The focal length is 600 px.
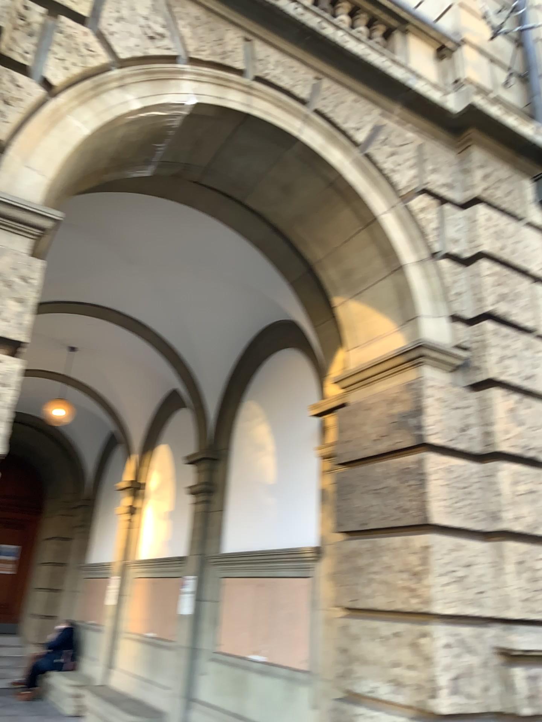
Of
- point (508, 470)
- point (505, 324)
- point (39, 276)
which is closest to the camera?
point (39, 276)

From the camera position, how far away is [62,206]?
11.4ft

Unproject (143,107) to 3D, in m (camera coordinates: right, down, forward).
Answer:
(-0.75, -1.46, 3.54)

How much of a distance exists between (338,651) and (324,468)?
4.33ft

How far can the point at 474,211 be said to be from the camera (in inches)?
182

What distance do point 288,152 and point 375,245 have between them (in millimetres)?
952

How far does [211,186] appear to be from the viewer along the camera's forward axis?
4.73m

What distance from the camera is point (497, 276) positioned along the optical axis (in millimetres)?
4469

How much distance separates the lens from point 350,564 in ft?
13.9

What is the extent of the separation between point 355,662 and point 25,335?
2979mm

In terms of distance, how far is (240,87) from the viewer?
3.99 metres

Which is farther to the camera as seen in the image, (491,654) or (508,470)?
(508,470)

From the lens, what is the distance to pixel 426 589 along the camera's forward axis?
3.56m

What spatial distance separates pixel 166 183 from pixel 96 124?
1159 millimetres

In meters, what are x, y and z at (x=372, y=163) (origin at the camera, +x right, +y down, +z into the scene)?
(0.77, -1.42, 4.45)

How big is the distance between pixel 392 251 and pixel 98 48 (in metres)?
2.36

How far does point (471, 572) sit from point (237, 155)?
10.7 feet

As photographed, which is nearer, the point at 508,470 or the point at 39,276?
the point at 39,276

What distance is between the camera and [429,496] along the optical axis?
146 inches

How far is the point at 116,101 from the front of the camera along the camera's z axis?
343 cm

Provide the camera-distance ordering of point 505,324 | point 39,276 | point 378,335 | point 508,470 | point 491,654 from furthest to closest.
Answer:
point 378,335
point 505,324
point 508,470
point 491,654
point 39,276

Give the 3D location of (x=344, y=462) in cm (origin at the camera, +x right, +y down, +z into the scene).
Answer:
(57, 84, 458)

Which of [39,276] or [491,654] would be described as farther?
[491,654]
